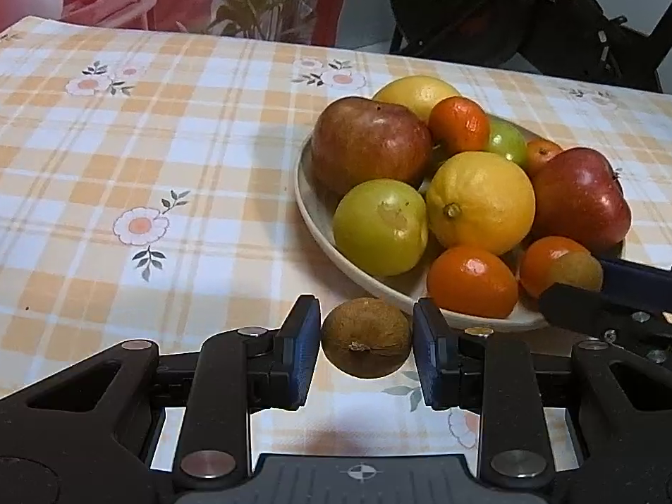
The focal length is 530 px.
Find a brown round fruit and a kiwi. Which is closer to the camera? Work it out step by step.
Brown round fruit: at (364, 141), depth ~ 27.0 cm
Kiwi: at (364, 335), depth ~ 14.0 cm
Compare the depths: 14.0 < 27.0
Closer to the camera: kiwi
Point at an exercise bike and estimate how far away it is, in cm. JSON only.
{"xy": [465, 1], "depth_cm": 137.2}
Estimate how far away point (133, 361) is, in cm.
8.5
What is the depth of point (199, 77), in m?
0.41
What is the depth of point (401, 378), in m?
0.22
